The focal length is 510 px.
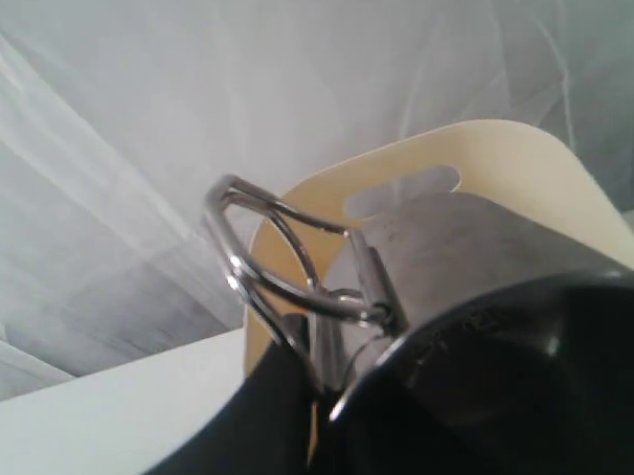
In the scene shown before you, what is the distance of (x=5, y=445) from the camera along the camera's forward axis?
47.0 cm

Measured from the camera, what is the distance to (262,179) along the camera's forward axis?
416 mm

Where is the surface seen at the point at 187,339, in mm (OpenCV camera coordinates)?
(-143, 113, 578)

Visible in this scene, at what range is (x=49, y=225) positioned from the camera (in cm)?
43.6

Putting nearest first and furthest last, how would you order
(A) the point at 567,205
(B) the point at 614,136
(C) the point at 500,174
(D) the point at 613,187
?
(A) the point at 567,205 → (C) the point at 500,174 → (B) the point at 614,136 → (D) the point at 613,187

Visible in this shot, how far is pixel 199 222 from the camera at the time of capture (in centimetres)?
44.7

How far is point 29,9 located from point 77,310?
12.12 inches

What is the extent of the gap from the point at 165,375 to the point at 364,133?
0.265 metres

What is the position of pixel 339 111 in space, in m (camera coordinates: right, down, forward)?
(0.016, -0.092, 0.373)

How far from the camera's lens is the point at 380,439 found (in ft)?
0.234

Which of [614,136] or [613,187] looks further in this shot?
[613,187]

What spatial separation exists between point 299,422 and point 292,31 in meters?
0.297

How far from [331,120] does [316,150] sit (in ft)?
0.093

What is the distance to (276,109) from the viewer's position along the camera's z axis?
367 millimetres

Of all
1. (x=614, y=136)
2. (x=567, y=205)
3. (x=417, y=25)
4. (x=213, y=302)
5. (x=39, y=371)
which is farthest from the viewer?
(x=39, y=371)

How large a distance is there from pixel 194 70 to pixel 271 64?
0.052 m

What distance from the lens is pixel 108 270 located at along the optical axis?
48.4 centimetres

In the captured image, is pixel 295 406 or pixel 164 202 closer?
pixel 295 406

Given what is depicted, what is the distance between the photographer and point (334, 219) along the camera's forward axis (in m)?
0.327

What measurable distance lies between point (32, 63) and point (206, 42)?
11.3 cm

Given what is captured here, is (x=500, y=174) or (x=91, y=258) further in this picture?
(x=91, y=258)

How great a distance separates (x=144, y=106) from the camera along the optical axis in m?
0.358

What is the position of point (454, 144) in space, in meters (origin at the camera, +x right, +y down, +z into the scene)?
(0.080, -0.054, 0.297)
